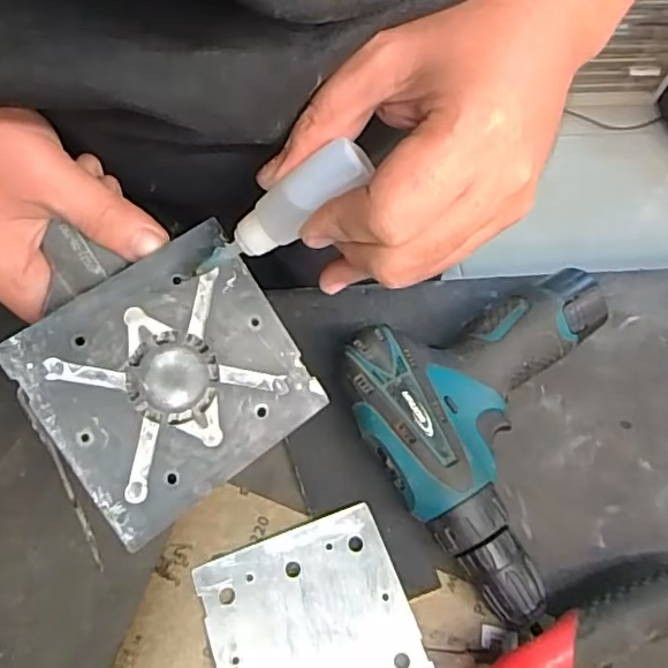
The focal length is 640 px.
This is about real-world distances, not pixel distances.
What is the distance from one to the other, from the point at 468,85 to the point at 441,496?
0.240m

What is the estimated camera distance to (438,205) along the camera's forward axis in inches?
8.84

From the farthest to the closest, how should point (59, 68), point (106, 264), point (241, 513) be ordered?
point (241, 513) > point (106, 264) > point (59, 68)

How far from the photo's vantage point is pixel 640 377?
18.74 inches

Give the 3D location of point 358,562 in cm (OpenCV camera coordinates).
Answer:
(1.4, 13.4, 39.6)

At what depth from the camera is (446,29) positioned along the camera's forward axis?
9.30 inches

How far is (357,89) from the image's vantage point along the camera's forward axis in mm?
245

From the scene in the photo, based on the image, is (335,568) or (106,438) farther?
(335,568)

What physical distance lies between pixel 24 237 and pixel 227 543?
21.8cm

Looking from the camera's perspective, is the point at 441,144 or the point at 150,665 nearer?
the point at 441,144

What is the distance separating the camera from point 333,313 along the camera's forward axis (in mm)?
478

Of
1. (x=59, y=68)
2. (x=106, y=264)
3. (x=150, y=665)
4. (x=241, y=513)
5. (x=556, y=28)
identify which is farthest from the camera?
(x=241, y=513)

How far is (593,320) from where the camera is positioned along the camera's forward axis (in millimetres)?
453

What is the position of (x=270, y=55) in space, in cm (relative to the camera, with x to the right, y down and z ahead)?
(-2.4, -10.3, 22.8)

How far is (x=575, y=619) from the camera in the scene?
358mm

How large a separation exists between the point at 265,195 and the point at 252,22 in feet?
0.222

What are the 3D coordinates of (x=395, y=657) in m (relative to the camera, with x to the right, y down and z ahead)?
(0.033, 0.178, 0.376)

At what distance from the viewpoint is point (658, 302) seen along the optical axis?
505mm

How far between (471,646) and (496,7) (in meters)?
0.337

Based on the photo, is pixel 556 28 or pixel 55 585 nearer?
pixel 556 28

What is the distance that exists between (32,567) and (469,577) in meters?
0.254

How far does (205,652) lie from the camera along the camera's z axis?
0.368 meters
